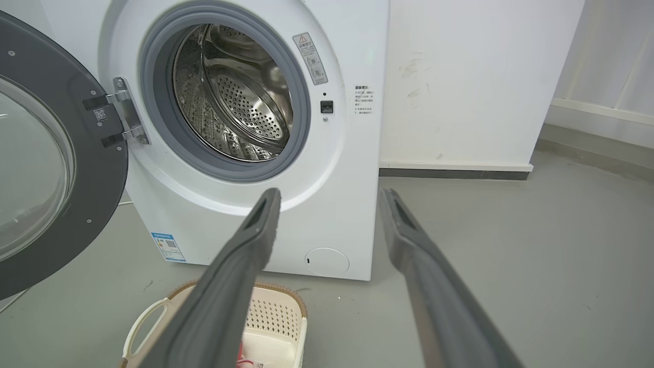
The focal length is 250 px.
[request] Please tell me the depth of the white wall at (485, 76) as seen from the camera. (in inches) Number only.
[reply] 34.9
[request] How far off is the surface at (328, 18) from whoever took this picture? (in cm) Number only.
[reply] 36.2
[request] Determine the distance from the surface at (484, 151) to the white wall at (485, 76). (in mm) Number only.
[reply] 296
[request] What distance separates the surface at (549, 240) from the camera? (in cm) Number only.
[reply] 77.5
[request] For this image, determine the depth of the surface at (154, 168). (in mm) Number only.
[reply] 581
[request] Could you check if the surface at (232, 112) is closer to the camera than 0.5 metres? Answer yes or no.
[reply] No
